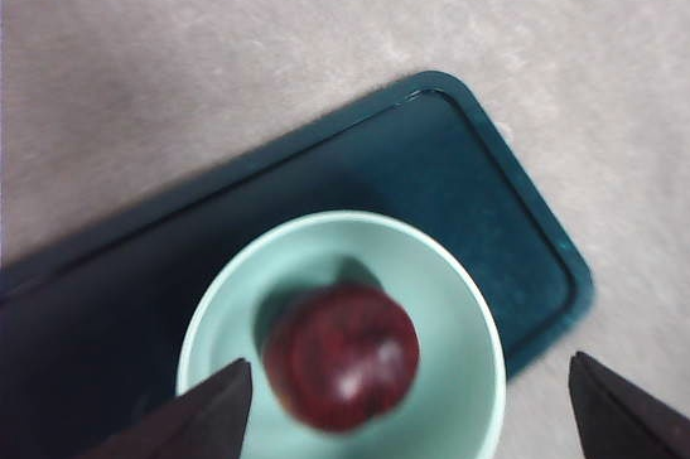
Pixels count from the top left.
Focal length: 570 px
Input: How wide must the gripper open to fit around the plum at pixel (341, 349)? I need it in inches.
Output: The real width of the plum at pixel (341, 349) is roughly 2.4 in.
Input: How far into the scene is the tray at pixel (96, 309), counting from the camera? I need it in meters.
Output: The depth of the tray at pixel (96, 309) is 0.243 m.
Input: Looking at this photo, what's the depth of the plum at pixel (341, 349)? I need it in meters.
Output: In camera coordinates, the plum at pixel (341, 349) has a depth of 0.221 m.
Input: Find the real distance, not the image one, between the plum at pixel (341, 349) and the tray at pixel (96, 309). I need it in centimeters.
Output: The 3D distance between the plum at pixel (341, 349) and the tray at pixel (96, 309) comes to 10.8 cm.
